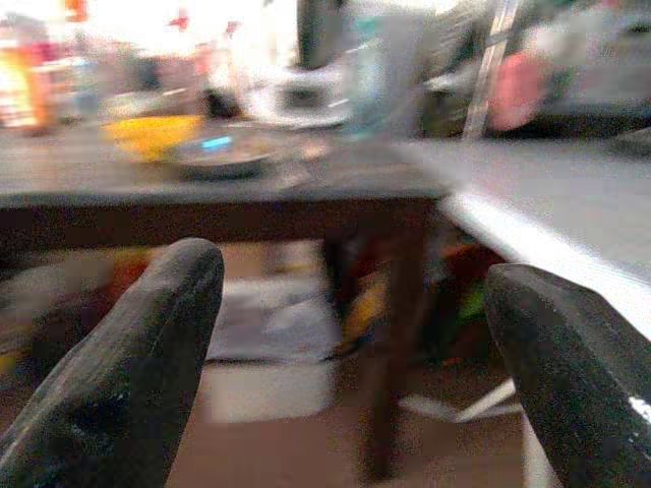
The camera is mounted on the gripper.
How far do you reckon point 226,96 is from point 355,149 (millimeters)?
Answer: Around 481 mm
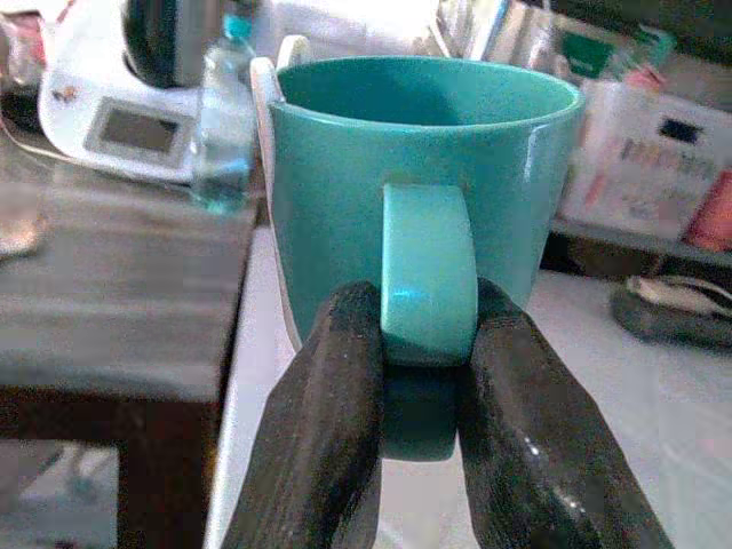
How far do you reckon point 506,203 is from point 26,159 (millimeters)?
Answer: Around 716 mm
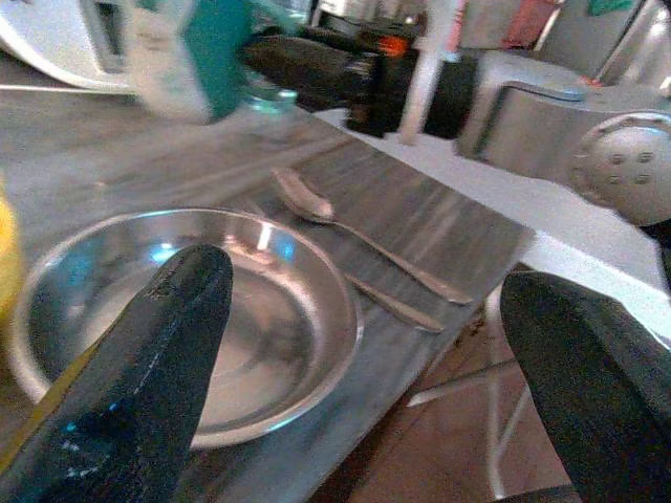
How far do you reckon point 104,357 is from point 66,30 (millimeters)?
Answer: Around 461 mm
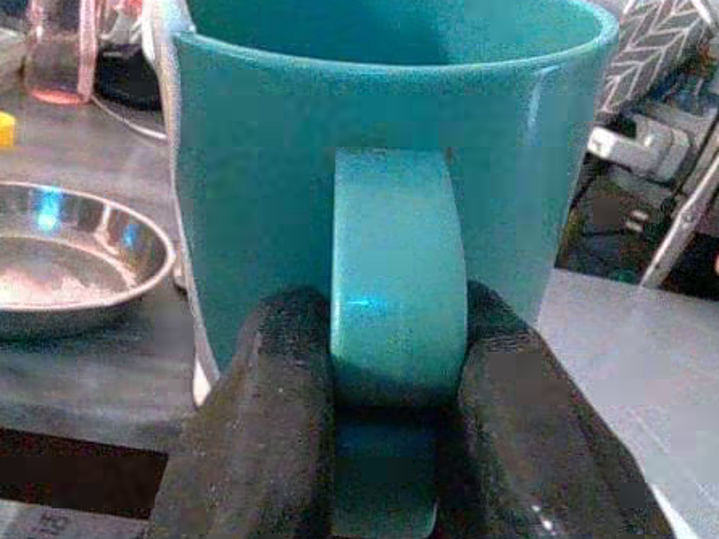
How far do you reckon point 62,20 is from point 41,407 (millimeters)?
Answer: Around 564 mm
